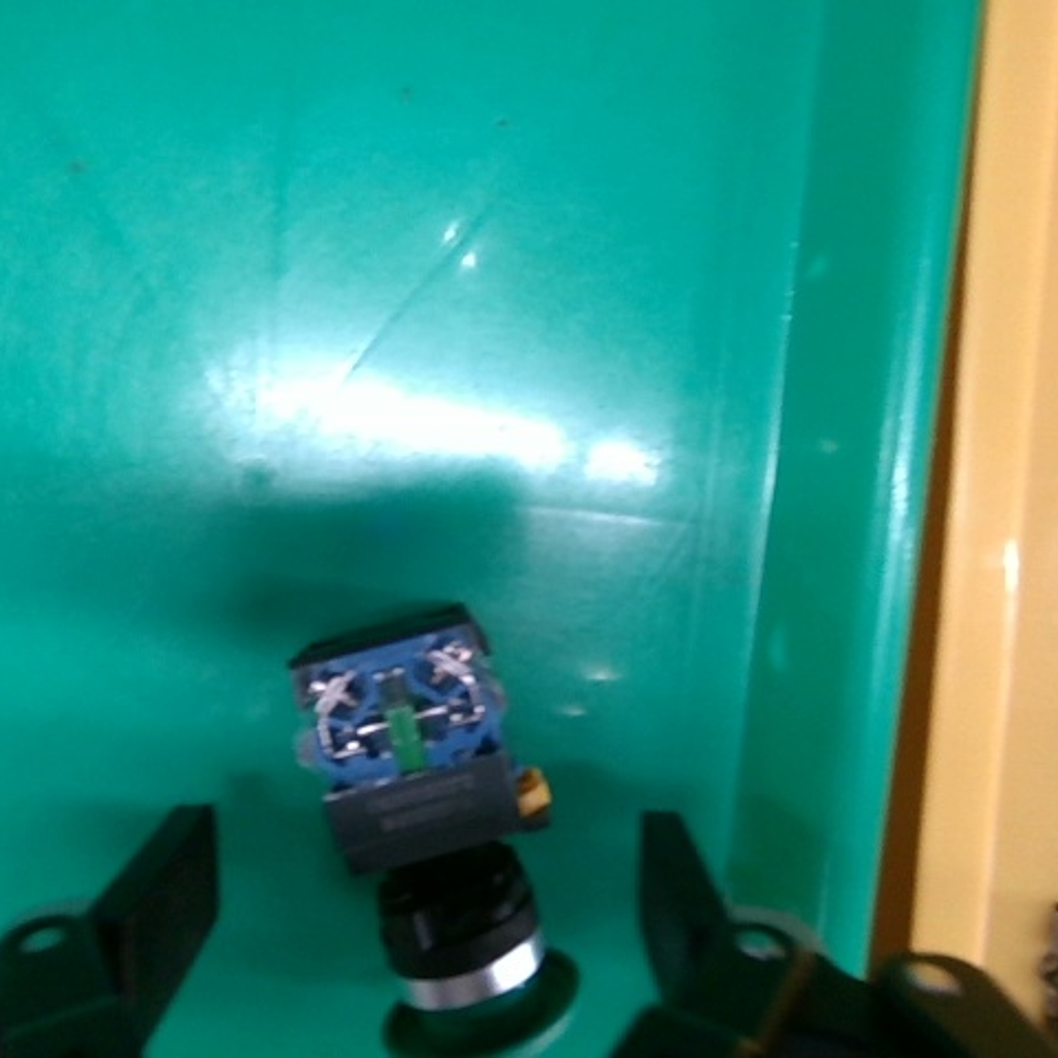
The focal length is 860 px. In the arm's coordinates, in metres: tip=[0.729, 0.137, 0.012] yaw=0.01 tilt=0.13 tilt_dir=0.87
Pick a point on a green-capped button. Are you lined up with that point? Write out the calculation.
Green-capped button: pixel (419, 805)
Where the gripper would land: (434, 842)
Gap right in the picture ≈ -0.003 m
Gap up in the picture ≈ 0.013 m
Picture right, in the arm's axes = (cos(yaw), sin(yaw)) = (cos(0.01), sin(0.01)) = (1.000, 0.010)
Picture up, in the arm's axes = (-sin(yaw), cos(yaw)) = (-0.010, 1.000)
Move = gap right × picture right + gap up × picture up = -0.003 × (1.000, 0.010) + 0.013 × (-0.010, 1.000) = (-0.003, 0.013) m
Target = tip + move = (0.729, 0.137) + (-0.003, 0.013) = (0.726, 0.150) m
Distance to move = √((-0.003)² + 0.013²) = 0.013 m
Lined up (within 0.02 m)? 0.013 < 0.02, so yes
